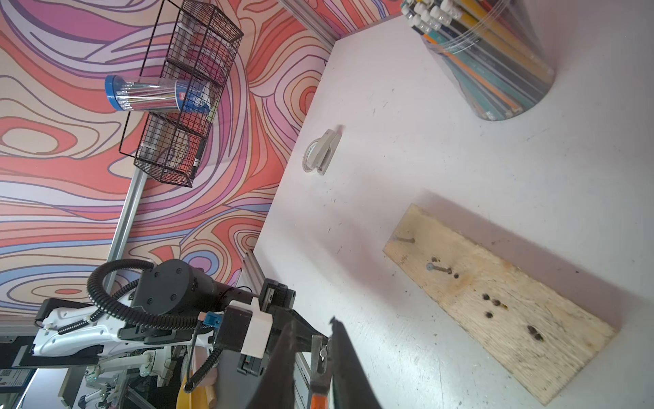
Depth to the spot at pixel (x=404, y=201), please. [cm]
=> approx. 38.4 cm
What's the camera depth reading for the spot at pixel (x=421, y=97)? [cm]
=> approx. 41.5 cm
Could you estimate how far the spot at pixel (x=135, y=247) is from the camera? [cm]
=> approx. 65.1 cm
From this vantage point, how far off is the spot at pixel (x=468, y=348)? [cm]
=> approx. 26.7 cm
